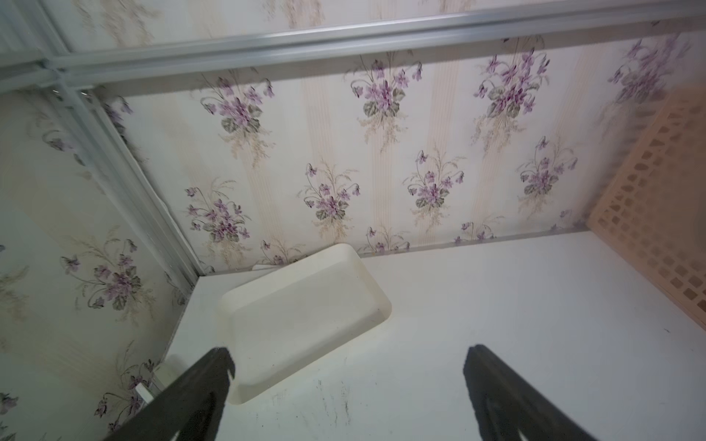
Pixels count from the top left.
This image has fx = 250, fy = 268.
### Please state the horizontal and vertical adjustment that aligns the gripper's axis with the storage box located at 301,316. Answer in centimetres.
8.4 left, then 25.5 down

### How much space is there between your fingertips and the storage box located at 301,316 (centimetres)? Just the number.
36.8

